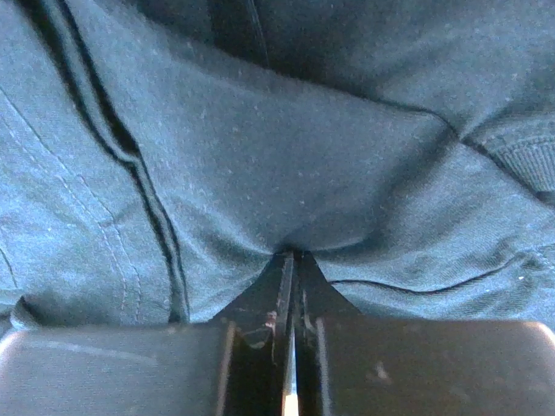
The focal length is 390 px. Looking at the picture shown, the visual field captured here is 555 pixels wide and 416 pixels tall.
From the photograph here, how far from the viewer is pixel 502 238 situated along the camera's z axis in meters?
0.12

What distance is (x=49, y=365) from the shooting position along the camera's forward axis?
33 millimetres

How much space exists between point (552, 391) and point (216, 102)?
92 mm

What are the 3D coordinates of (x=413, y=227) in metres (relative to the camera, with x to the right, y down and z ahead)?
(0.041, 0.006, 0.117)

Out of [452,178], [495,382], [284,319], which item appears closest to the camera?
[495,382]

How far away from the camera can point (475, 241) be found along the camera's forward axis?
118mm

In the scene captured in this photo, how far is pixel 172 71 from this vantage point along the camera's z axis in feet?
0.32

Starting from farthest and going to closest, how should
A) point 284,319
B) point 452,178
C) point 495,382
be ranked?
point 452,178 > point 284,319 > point 495,382

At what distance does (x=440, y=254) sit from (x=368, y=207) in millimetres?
28

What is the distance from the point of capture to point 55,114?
113 mm

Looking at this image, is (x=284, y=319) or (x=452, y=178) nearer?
(x=284, y=319)

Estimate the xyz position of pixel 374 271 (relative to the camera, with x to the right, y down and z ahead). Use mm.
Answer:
(33, 21, 130)

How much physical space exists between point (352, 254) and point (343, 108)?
0.05 meters

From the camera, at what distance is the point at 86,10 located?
93 mm

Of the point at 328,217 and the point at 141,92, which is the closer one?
the point at 141,92

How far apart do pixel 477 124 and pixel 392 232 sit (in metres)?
0.04

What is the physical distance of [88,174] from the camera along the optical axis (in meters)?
0.13

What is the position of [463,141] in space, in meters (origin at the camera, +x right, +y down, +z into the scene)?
(0.050, -0.018, 0.103)

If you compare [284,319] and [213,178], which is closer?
[284,319]

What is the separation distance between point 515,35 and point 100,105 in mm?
105

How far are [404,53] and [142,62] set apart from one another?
0.06 metres

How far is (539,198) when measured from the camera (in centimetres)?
11.0

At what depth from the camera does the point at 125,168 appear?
124 mm
